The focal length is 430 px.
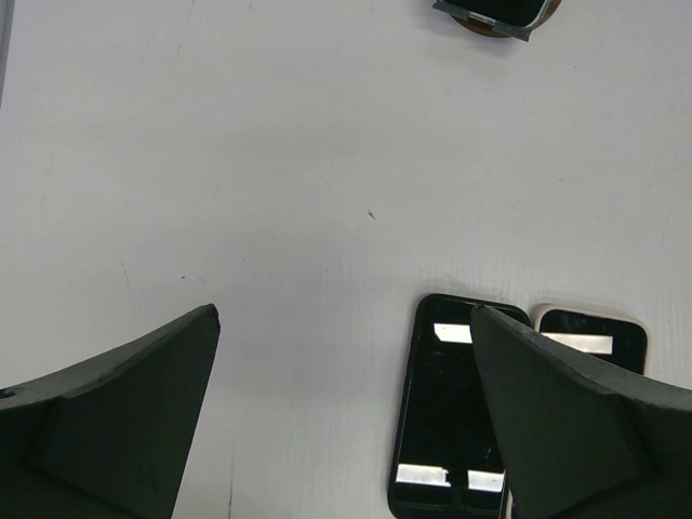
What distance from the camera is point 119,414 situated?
0.280ft

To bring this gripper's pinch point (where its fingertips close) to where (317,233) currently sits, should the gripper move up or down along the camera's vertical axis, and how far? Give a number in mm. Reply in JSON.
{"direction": "up", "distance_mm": 41}

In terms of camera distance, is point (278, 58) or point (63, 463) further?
point (278, 58)

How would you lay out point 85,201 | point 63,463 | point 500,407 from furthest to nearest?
point 85,201 > point 500,407 > point 63,463

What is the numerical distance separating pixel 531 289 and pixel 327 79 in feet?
0.691

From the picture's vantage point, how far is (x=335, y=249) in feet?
0.989

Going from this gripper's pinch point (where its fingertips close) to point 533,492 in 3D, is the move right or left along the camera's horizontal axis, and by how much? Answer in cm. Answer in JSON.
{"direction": "right", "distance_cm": 4.6}

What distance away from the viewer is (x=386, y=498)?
0.284 m

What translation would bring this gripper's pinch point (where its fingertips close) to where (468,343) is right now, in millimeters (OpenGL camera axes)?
(81, -34, -131)

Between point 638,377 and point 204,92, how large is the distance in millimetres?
325

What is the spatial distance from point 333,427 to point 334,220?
5.68 inches

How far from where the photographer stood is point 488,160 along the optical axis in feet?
0.986

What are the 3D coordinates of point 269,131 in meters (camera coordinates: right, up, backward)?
(-0.058, 0.099, -0.312)

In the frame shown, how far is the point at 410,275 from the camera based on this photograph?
297 millimetres

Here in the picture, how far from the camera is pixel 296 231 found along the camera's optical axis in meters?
0.304

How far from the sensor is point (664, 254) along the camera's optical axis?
28.8cm

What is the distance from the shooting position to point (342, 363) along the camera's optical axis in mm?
294

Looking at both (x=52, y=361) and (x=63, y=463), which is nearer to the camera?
(x=63, y=463)

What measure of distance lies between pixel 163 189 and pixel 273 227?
8.8 centimetres

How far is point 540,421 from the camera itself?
96 mm

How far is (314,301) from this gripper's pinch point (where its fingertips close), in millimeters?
152

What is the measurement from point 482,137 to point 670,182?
5.23 inches

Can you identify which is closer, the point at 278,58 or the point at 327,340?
the point at 327,340

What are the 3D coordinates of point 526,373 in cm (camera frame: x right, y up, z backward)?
(4.4, -2.6, -10.4)

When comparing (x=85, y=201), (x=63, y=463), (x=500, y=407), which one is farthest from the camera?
(x=85, y=201)

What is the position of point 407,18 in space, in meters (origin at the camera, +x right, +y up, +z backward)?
(0.044, 0.184, -0.313)

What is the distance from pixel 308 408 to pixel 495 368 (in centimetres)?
19.5
